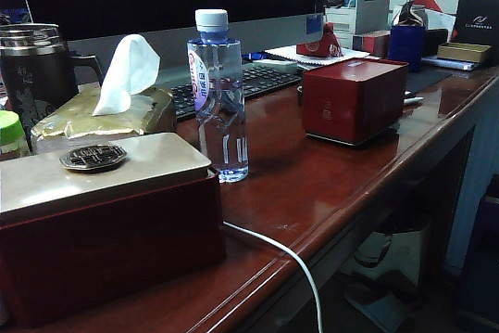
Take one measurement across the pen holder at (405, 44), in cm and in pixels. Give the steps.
True span ~ 7.9 cm
Opposite edges: (390, 45), (422, 49)
Apparent span = sqrt((422 - 390)**2 + (49 - 45)**2) = 32 px
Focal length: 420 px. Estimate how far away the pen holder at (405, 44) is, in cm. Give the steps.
Depth = focal length * true span / apparent span = 420 * 7.9 / 32 = 103.7 cm
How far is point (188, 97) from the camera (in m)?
0.785
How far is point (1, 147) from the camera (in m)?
0.432
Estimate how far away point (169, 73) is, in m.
0.764
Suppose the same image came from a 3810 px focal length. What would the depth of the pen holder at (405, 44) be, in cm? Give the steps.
Depth = focal length * true span / apparent span = 3810 * 7.9 / 32 = 940.6 cm
